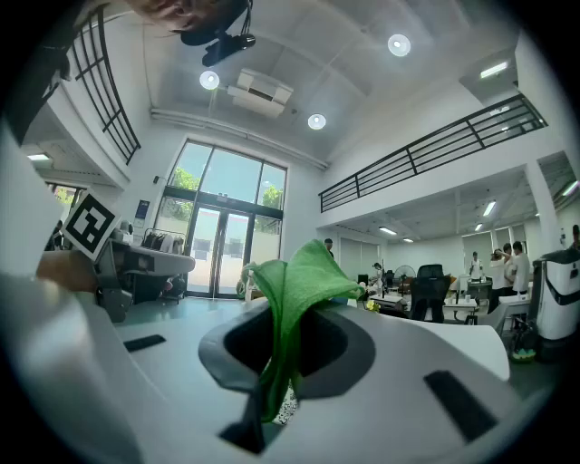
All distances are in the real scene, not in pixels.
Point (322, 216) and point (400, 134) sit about 10.4 ft from each other.
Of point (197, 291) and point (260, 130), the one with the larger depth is point (260, 130).
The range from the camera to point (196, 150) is 10.7 ft.
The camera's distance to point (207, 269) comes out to 10.0 ft.
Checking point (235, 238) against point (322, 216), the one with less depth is point (235, 238).
